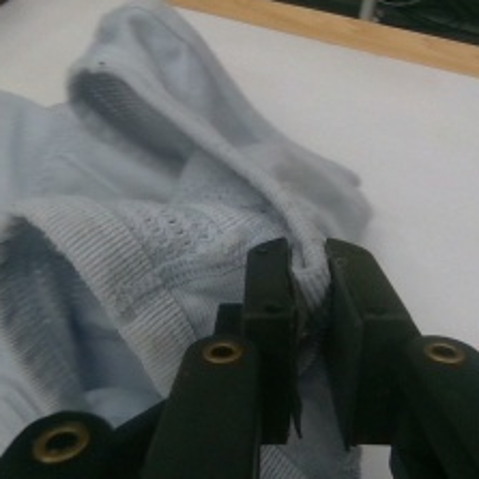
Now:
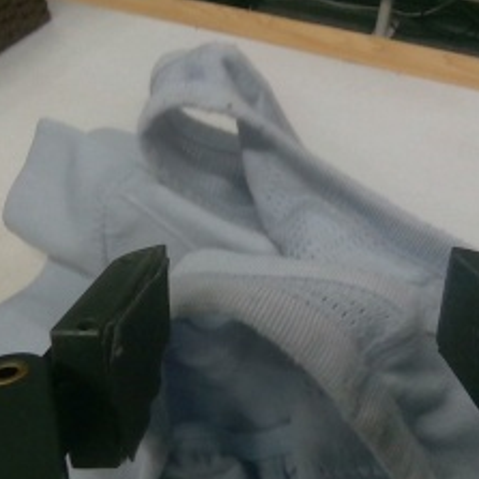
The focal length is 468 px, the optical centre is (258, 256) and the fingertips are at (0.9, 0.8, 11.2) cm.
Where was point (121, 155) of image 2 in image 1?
[64, 119]
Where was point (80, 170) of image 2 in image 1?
[25, 136]
